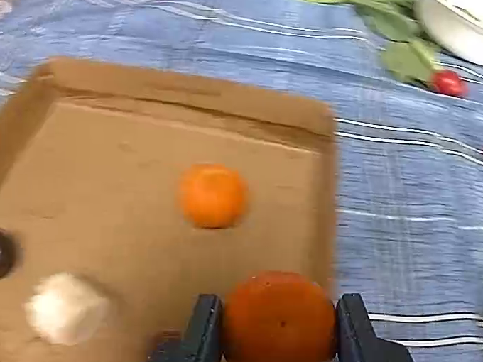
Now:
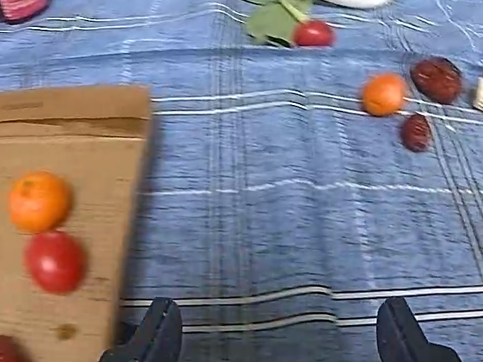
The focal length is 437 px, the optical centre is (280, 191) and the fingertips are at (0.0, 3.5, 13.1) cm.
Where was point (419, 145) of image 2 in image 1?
out of view
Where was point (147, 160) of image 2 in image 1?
[326, 175]
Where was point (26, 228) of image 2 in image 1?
[201, 221]
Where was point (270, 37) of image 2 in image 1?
[412, 78]
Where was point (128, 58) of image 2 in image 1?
[278, 65]
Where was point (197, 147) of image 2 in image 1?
[358, 171]
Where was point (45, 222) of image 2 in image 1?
[226, 219]
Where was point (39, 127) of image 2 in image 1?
[197, 115]
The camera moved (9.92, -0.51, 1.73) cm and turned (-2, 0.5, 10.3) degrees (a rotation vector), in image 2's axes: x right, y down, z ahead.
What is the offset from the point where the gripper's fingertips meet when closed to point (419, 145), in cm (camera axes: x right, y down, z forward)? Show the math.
Match in image 1: out of view, so can't triangulate
Estimated depth ≈ 28.0 cm
Right of the camera ≈ 9.3 cm
Down from the camera ≈ -3.1 cm
From the fingertips = (right, down, depth) - fingertips = (9.3, -3.1, 28.0) - (0.0, 3.5, 13.1) = (9.3, -6.6, 14.9) cm
Is that point where the fingertips would close? no
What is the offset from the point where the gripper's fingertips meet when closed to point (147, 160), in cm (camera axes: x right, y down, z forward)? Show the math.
Match in image 1: (326, 175)
Lens distortion: small
With the camera's turn undone = (326, 175) rotated by (2, -0.5, -10.3) degrees = (317, 152)
Disparity in x = 317 - 147 = 170 px
Pixels from centre = 317 - 280 = 37 px
Depth = (focal length × move right - pixels from centre × move ahead) / disparity = (437 × 9.92 - 37 × 1.73) / 170 = (4335.04 - 64.01) / 170 = 4271.03 / 170 = 25.1 cm
Right of the camera ≈ -7.9 cm
Down from the camera ≈ -1.9 cm
From the fingertips = (right, down, depth) - fingertips = (-7.9, -1.9, 25.1) - (0.0, 3.5, 13.1) = (-7.9, -5.4, 12.0) cm
Is that point where the fingertips would close? no
